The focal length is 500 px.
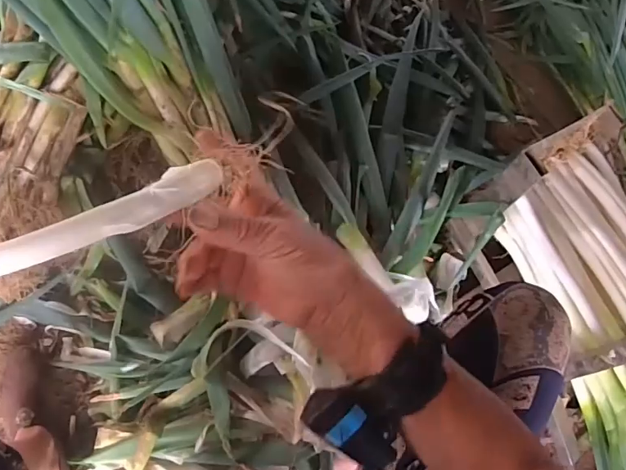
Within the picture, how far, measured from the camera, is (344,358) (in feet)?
1.034

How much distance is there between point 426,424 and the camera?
12.27 inches

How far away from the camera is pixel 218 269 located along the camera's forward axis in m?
0.332

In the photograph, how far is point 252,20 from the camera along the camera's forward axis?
0.818 metres

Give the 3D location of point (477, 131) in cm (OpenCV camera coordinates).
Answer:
(32.6, -19.6, 92.5)

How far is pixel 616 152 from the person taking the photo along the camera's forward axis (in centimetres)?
100.1

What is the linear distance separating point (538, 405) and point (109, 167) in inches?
23.95

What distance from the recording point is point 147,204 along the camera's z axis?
272 millimetres

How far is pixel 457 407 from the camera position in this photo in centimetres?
30.2

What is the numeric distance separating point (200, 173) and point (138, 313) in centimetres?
48.6

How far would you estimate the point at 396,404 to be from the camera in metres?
0.317

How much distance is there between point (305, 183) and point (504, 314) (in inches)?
16.30

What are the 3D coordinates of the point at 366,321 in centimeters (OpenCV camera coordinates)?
(3.4, 5.2, 31.0)

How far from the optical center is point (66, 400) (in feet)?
2.115

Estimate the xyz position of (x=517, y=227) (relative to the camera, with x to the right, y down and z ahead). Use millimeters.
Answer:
(288, -13, 657)

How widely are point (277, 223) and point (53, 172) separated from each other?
1.451 feet
